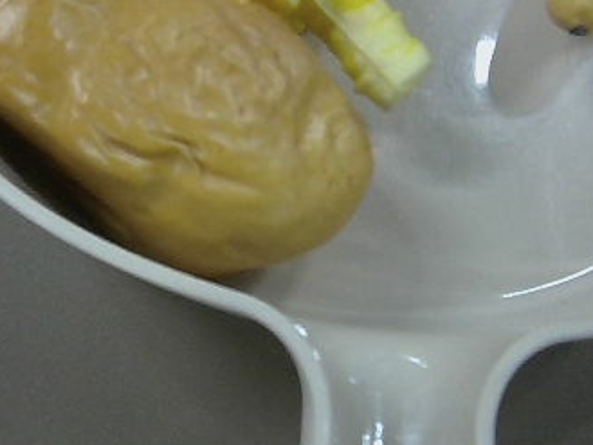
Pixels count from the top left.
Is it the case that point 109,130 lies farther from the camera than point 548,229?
no
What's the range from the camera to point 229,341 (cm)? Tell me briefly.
The camera sees point 229,341 at a depth of 20.4 cm.
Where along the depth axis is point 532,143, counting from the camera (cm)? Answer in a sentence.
From the viewpoint of this photo, point 532,143 is 22.0 cm away.
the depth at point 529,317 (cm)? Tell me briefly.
The image puts point 529,317 at a depth of 20.1 cm.
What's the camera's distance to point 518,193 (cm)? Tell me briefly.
The camera's distance to point 518,193 comes out to 21.6 cm.
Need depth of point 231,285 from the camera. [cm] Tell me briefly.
The scene depth at point 231,285 is 20.4 cm.
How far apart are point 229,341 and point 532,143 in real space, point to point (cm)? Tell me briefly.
From point 229,341 to point 532,143 it is 9.3 cm.
